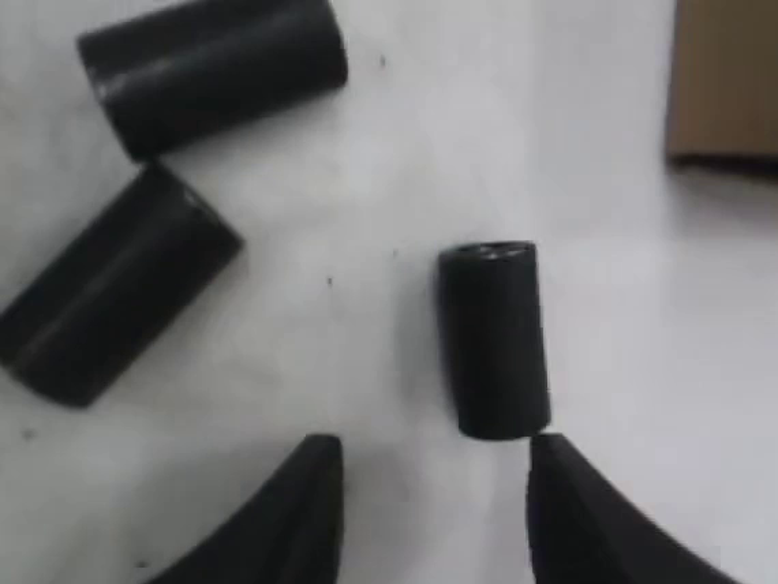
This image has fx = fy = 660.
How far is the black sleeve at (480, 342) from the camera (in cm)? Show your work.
Actual size ≈ 2.0 cm
Edge pixels: (439, 346), (541, 337)
Size in pixels = √((541 - 439)² + (346 - 337)²) = 102 px
Distance = focal length · actual size / size in pixels = 660 · 2.0 / 102 = 12.9 cm
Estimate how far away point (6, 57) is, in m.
0.101
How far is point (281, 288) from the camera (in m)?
0.121
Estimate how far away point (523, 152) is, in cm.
13.2
